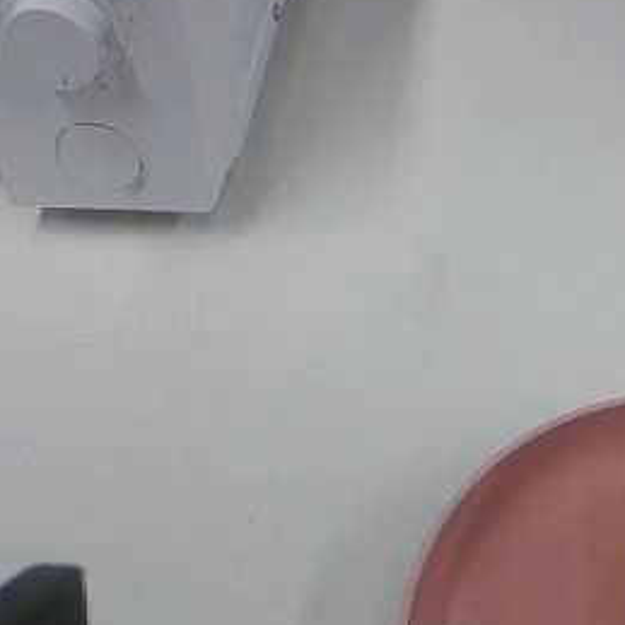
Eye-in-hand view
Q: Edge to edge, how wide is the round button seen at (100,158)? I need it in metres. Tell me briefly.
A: Looks like 0.035 m.
